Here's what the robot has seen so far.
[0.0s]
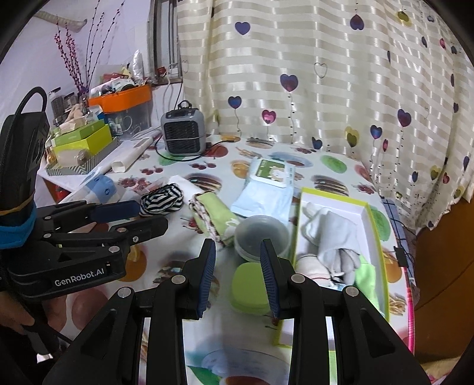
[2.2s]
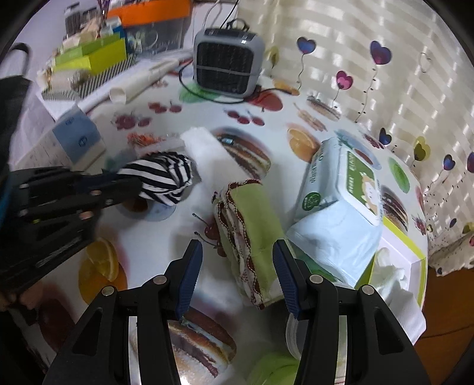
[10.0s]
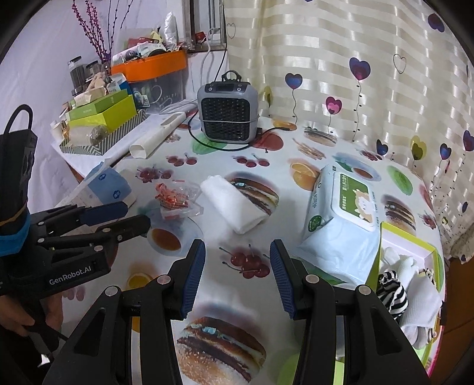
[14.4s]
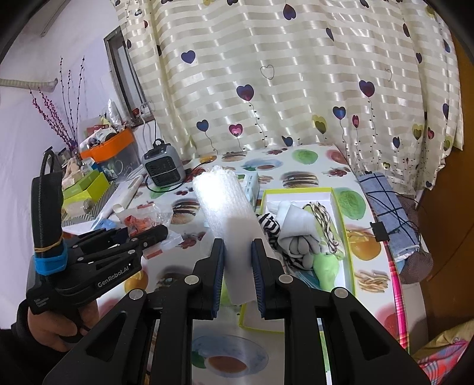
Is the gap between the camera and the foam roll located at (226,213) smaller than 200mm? yes
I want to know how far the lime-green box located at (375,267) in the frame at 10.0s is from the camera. roughly 166mm
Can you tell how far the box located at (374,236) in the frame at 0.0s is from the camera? roughly 249mm
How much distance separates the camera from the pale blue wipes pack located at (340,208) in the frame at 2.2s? roughly 140mm
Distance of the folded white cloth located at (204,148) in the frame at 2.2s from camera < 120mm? no
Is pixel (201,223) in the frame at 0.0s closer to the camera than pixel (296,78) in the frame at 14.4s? yes
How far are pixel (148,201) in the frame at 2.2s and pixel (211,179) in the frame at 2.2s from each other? roughly 73mm
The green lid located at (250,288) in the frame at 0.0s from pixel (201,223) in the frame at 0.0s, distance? roughly 143mm
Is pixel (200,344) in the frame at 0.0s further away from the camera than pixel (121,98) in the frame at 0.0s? no
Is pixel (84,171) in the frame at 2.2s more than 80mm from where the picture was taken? yes
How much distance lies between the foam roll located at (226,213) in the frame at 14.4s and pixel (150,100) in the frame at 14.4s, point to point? roughly 673mm
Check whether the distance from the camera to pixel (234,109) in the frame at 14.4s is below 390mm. no
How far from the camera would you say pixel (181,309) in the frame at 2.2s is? roughly 67mm
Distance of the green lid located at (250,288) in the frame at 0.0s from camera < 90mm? no
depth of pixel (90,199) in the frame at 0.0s roughly 270mm
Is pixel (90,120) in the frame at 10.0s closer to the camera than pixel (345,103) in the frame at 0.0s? yes
